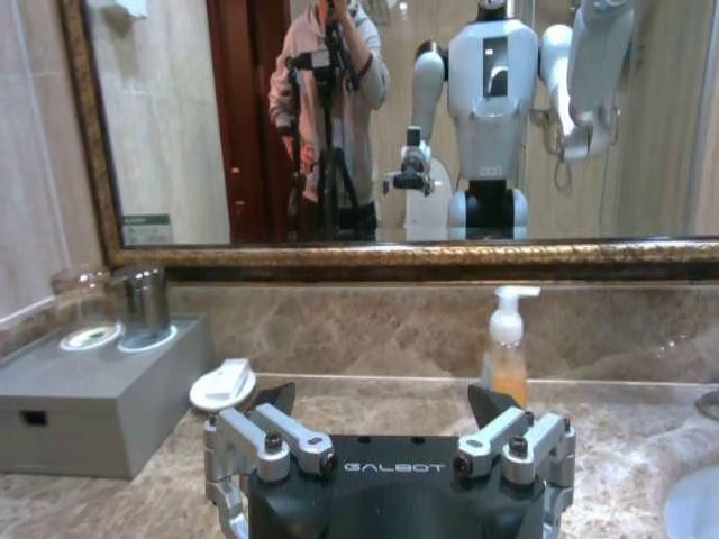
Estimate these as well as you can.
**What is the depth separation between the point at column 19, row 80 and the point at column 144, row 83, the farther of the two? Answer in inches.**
Approx. 9.1 in.

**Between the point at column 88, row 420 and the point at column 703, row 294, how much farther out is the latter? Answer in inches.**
Approx. 2.7 in.

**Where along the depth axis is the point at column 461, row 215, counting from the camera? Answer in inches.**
Approx. 40.0 in.

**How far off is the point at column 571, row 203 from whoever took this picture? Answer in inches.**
Approx. 83.0 in.

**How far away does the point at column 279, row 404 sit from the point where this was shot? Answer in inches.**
Approx. 6.1 in.

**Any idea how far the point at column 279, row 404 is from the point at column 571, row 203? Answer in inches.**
Approx. 92.1 in.

